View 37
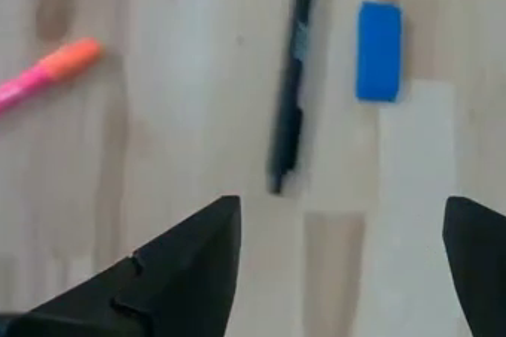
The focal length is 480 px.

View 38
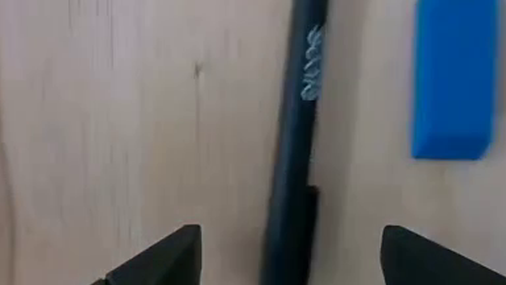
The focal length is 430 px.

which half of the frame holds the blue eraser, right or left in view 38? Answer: Right
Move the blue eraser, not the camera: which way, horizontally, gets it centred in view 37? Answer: Left
